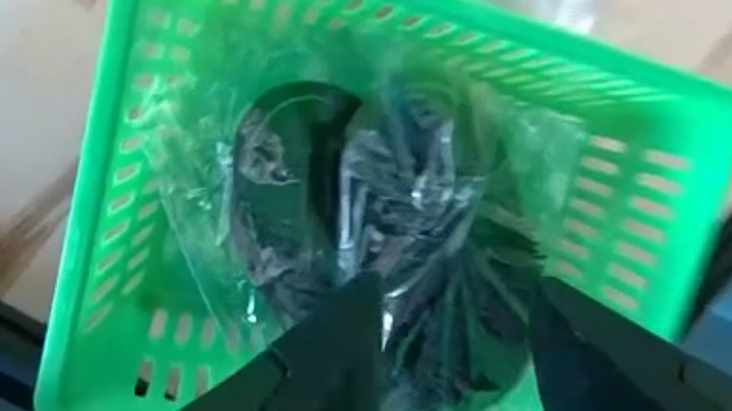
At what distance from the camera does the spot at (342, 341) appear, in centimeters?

7.6

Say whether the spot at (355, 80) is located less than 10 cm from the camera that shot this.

No

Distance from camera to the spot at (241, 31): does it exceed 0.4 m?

No

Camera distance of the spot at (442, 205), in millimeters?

153

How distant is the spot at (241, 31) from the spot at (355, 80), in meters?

0.033

